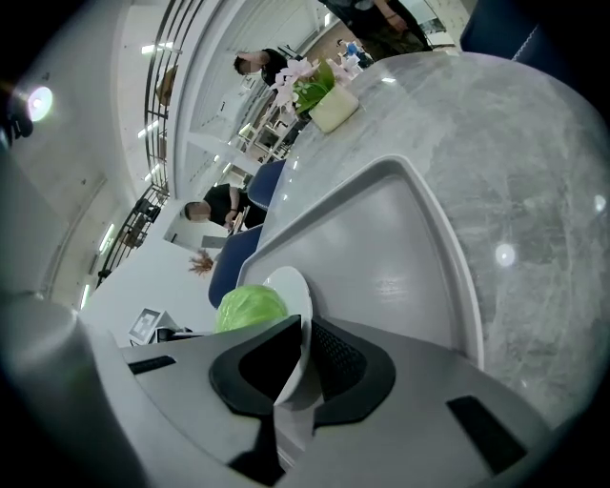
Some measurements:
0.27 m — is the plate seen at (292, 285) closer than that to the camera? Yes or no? Yes.
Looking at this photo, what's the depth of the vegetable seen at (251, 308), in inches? ~5.1 in.
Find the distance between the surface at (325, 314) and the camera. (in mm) ~120 mm.
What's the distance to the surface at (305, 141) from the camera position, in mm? ~505 mm.
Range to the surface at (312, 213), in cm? ~17.6 cm.
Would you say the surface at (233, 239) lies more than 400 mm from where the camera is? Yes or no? Yes.
